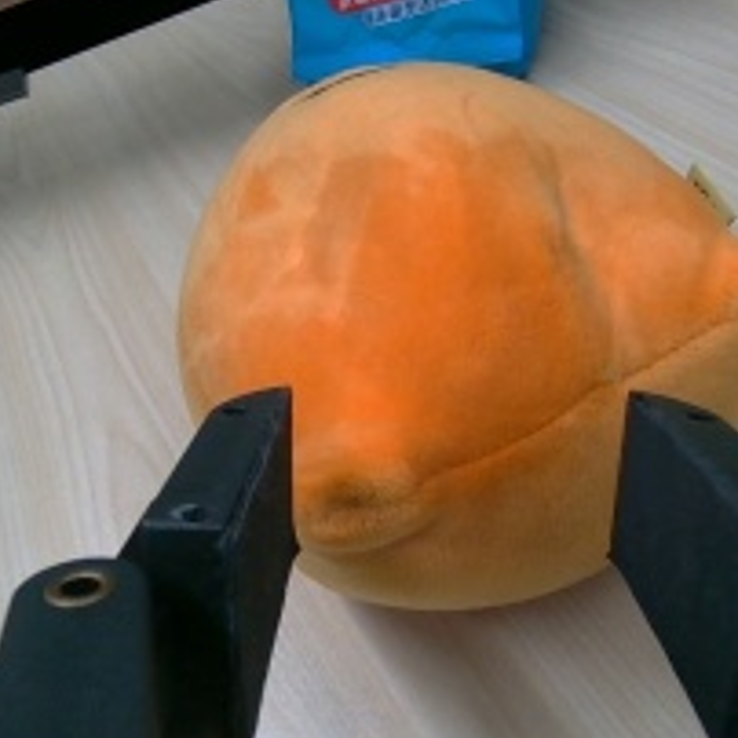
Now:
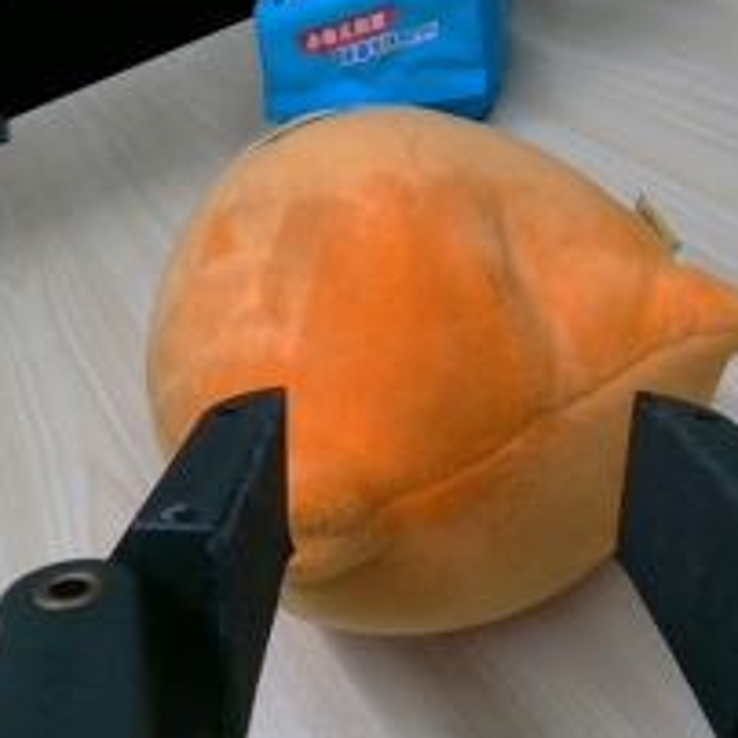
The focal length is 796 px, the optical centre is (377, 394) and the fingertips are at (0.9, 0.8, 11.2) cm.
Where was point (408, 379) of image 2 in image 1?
[461, 346]
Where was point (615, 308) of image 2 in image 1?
[675, 280]
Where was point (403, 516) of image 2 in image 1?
[451, 489]
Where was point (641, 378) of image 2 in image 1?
[698, 353]
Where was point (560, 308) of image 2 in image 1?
[618, 278]
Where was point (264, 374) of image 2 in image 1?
[308, 336]
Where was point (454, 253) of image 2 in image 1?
[512, 216]
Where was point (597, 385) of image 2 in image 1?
[654, 359]
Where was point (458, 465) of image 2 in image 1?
[510, 438]
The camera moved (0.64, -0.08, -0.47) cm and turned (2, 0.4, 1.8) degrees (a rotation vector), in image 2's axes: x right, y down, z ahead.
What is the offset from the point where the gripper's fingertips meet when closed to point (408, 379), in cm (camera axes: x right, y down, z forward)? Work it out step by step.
Match in image 1: (461, 346)
Lens distortion: small
Without the rotation = (461, 346) rotated by (-2, -0.4, -1.8) degrees = (454, 371)
Parallax in x = 454 - 408 = 46 px
Pixels from centre = 454 - 377 = 77 px
Depth = (focal length × move right - pixels from centre × move ahead) / parallax = (796 × 0.64 - 77 × (-0.47)) / 46 = (509.44 - (-36.19)) / 46 = 545.63 / 46 = 11.9 cm
Right of the camera = (x - centre x) × depth / focal length = (408 - 377) × 11.9 / 796 = 0.5 cm
Down from the camera = (y - centre y) × depth / focal length = (379 - 394) × 11.9 / 796 = -0.2 cm
From the fingertips = (right, down, depth) - fingertips = (0.5, -0.2, 11.9) - (0.9, 0.8, 11.2) = (-0.4, -1.0, 0.7) cm
If I closed now, would that point be between the fingertips? maybe
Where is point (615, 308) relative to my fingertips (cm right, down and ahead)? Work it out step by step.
Match in image 1: (675, 280)
Lens distortion: small
Without the rotation = (675, 280) rotated by (-2, -0.4, -1.8) degrees = (664, 299)
Parallax in x = 664 - 615 = 49 px
Pixels from centre = 664 - 377 = 287 px
Depth = (focal length × move right - pixels from centre × move ahead) / parallax = (796 × 0.64 - 287 × (-0.47)) / 49 = (509.44 - (-134.89)) / 49 = 644.33 / 49 = 13.1 cm
Right of the camera = (x - centre x) × depth / focal length = (615 - 377) × 13.1 / 796 = 3.9 cm
Down from the camera = (y - centre y) × depth / focal length = (308 - 394) × 13.1 / 796 = -1.4 cm
From the fingertips = (right, down, depth) - fingertips = (3.9, -1.4, 13.1) - (0.9, 0.8, 11.2) = (3.0, -2.2, 1.9) cm
If I closed now, would that point be between the fingertips? no
